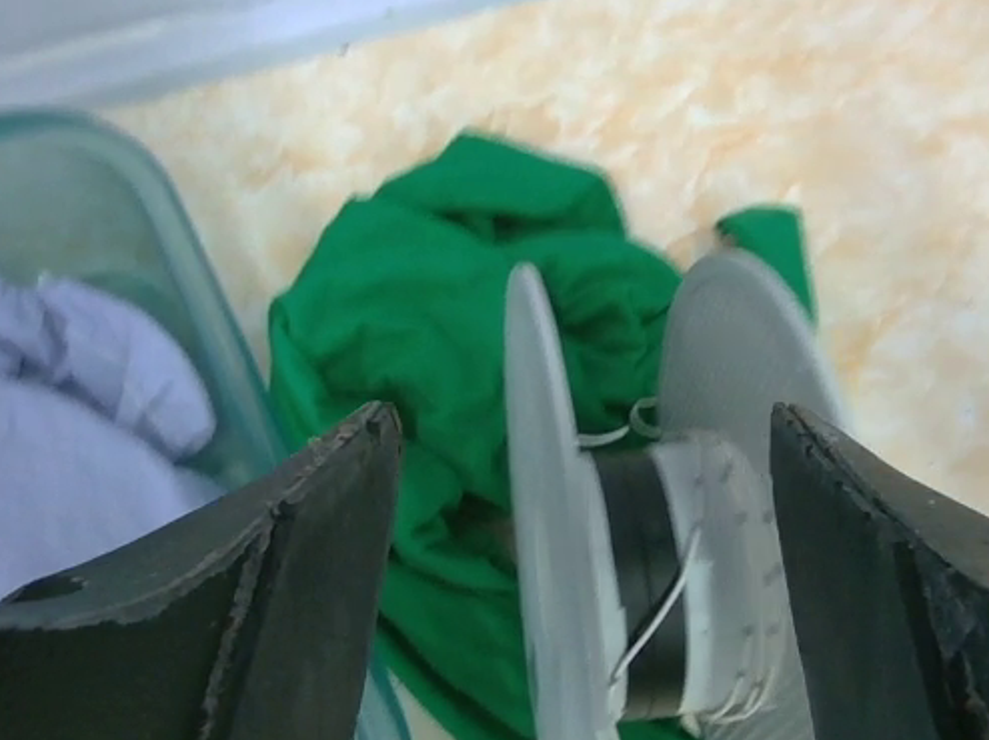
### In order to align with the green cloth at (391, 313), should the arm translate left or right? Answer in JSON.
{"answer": "left"}

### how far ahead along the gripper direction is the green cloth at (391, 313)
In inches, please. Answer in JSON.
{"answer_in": 5.5}

